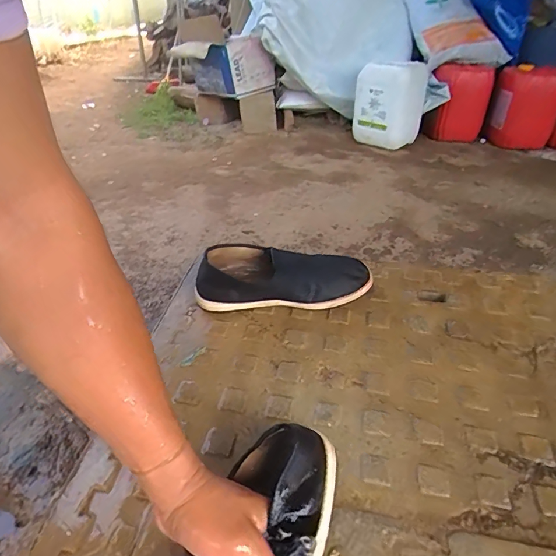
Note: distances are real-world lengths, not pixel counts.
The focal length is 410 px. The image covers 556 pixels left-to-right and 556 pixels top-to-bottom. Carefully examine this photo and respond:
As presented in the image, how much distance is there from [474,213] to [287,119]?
1567mm

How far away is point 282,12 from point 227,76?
0.464m

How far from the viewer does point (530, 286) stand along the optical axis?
590 millimetres

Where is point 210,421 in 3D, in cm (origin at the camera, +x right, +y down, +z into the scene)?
(-7.5, 16.0, 46.3)

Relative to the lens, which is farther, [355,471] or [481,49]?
[481,49]

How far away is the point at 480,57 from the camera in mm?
1515

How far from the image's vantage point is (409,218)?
1.461 m

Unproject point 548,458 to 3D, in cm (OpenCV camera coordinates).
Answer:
(27.2, 18.2, 41.6)

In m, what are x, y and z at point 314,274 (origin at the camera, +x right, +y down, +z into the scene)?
(0.051, -0.005, 0.585)

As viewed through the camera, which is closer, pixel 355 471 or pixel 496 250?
pixel 355 471

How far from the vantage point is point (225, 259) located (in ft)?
2.038

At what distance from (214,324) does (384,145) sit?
1776 millimetres

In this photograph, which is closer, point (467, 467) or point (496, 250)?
point (467, 467)

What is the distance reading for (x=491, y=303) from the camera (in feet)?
1.900

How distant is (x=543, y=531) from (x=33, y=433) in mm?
755

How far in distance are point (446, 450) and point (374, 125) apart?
196.9 cm

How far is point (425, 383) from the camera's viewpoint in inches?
19.39

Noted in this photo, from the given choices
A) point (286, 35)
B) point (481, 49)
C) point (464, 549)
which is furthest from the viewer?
point (286, 35)

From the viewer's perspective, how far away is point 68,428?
2.400ft

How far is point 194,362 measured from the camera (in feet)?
1.725

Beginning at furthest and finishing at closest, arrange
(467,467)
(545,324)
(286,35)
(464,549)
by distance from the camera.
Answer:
(286,35) → (545,324) → (467,467) → (464,549)

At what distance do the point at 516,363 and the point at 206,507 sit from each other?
0.404m

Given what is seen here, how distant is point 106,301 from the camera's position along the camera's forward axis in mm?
285
